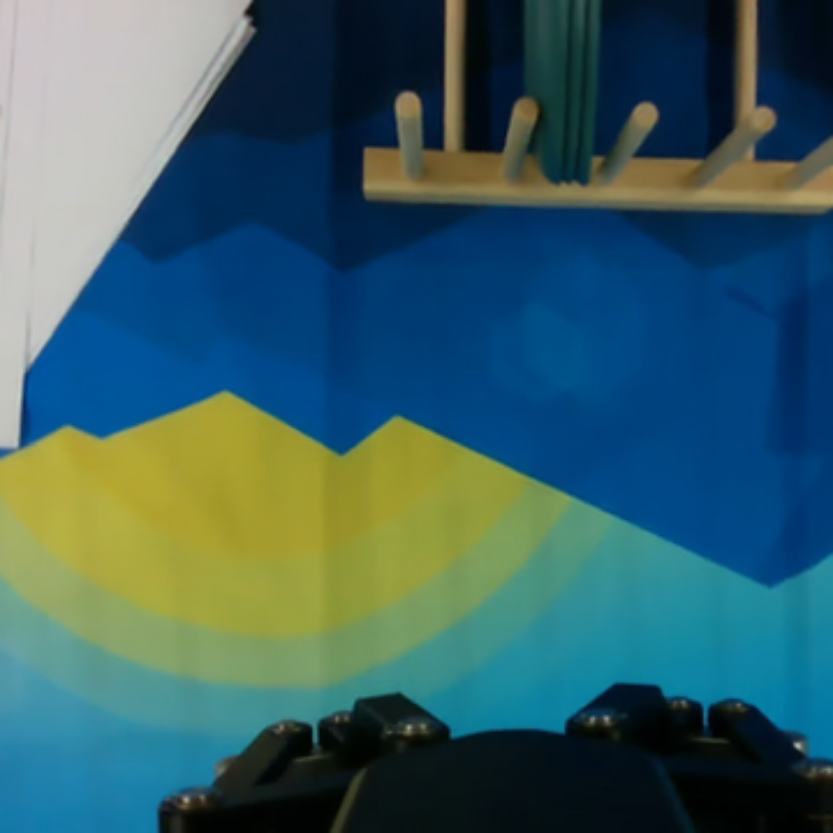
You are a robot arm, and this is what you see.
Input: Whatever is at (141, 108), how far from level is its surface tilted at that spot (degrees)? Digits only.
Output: 1
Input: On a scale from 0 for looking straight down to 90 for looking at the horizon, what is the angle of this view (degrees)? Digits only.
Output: 1
